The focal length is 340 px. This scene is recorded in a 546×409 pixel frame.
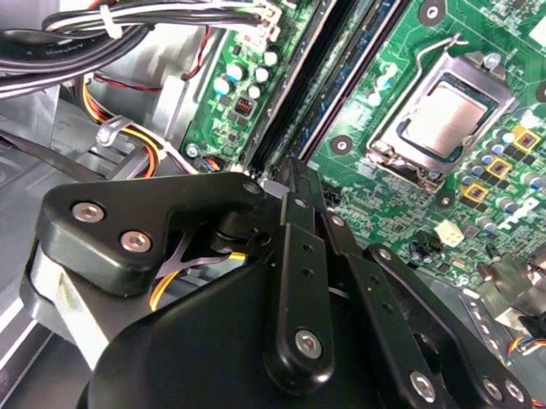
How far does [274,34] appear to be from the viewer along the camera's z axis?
0.143 meters

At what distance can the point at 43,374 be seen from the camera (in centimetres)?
16.5

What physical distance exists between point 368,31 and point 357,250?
10.6cm

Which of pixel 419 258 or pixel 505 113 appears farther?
pixel 419 258

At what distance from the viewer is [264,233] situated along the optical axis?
0.114m

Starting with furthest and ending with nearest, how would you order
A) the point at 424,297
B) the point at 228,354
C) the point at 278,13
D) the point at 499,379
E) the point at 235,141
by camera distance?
the point at 235,141, the point at 278,13, the point at 424,297, the point at 499,379, the point at 228,354

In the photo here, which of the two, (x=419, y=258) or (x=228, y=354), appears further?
(x=419, y=258)

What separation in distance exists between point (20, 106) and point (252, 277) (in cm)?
13.1

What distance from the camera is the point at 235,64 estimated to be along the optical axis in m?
0.164

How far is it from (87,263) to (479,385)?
95 millimetres

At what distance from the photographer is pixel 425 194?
20.4 cm

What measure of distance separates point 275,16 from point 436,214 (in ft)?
0.494

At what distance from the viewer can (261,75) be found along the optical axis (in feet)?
0.529

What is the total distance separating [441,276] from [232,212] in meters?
0.195

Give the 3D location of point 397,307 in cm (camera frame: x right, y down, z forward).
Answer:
(3.4, 2.8, 8.9)

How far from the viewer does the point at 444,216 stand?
0.694 ft

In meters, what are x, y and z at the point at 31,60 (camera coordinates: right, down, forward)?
(-0.080, -0.047, 0.110)

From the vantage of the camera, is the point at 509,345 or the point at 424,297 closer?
the point at 424,297

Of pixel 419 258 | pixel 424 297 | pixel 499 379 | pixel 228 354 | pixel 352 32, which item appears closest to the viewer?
pixel 228 354

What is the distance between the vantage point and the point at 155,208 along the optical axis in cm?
8.7

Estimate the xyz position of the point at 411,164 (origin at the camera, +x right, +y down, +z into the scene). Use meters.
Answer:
(0.078, -0.021, 0.189)

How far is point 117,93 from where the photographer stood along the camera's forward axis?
0.195 m

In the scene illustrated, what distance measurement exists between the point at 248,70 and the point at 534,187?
0.175 m
